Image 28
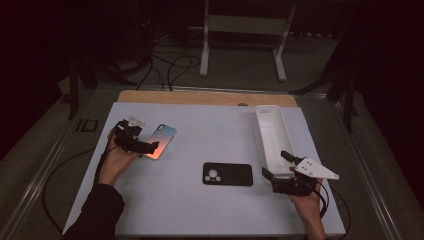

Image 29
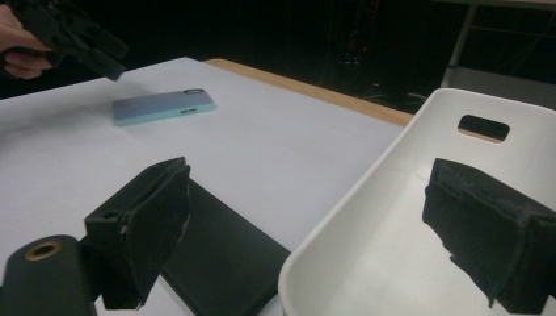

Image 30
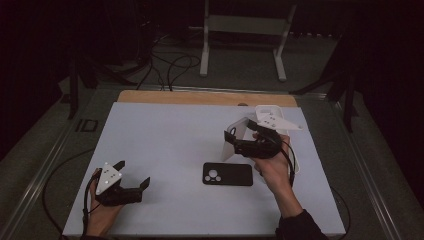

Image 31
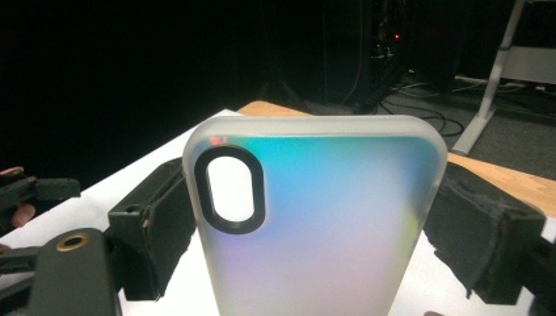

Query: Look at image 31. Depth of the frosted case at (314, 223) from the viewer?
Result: 7.8 centimeters
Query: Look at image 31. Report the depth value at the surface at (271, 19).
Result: 143.0 centimeters
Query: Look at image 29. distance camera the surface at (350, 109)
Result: 45.7 centimeters
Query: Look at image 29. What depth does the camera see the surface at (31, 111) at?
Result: 43.4 centimeters
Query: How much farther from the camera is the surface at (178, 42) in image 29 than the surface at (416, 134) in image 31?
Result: 130.6 centimeters
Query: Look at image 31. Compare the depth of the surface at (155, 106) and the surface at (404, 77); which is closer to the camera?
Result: the surface at (155, 106)
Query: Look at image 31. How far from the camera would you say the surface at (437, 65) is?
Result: 160.3 centimeters
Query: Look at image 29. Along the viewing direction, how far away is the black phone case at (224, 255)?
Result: 21.7 centimeters
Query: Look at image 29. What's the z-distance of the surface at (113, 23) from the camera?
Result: 109.3 centimeters
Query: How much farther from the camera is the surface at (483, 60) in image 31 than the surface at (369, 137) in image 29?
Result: 139.5 centimeters
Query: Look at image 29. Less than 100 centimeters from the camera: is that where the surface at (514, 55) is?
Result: no
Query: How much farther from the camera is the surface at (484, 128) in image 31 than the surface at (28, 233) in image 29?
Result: 124.1 centimeters
